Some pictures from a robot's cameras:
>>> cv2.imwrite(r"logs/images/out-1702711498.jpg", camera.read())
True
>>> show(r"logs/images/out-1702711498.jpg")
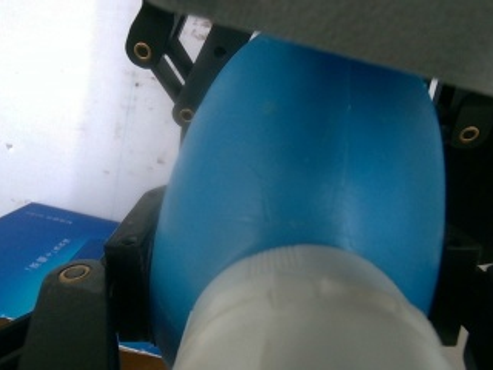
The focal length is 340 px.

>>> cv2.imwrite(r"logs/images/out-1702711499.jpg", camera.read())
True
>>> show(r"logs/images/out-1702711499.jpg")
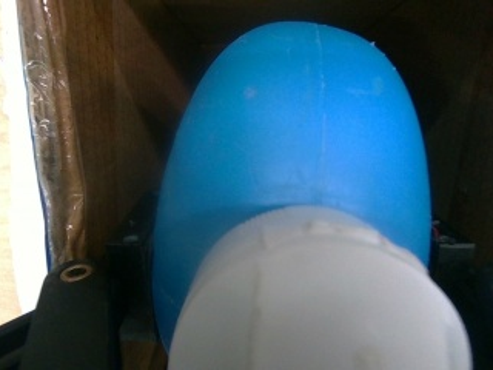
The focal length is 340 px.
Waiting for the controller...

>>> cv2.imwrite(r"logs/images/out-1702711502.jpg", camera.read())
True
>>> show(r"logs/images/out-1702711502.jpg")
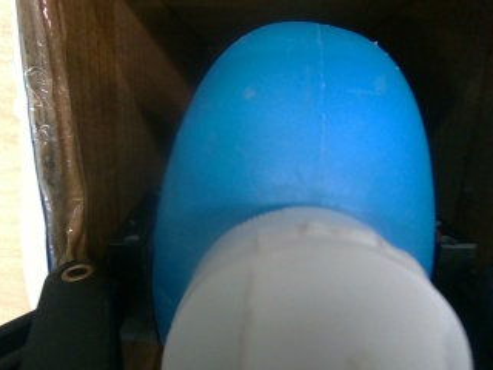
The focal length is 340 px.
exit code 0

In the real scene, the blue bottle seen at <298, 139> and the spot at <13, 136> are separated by 26 centimetres, point to point.
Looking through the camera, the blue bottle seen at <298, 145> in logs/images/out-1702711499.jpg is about 7 centimetres away.
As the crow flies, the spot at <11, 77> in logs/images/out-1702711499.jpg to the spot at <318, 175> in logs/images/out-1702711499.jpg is 25 centimetres.
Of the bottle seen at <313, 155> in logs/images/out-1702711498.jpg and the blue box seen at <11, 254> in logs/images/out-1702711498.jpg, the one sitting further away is the blue box.
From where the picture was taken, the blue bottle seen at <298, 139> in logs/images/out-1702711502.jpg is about 8 centimetres away.
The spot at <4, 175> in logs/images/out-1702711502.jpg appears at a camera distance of 26 centimetres.
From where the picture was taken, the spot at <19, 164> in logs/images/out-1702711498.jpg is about 34 centimetres away.
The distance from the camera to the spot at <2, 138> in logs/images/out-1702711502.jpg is 25 centimetres.
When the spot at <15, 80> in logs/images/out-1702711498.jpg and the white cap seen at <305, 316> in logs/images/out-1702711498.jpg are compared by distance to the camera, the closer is the white cap seen at <305, 316> in logs/images/out-1702711498.jpg.
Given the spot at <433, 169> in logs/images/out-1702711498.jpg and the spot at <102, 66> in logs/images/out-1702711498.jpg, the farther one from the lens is the spot at <102, 66> in logs/images/out-1702711498.jpg.
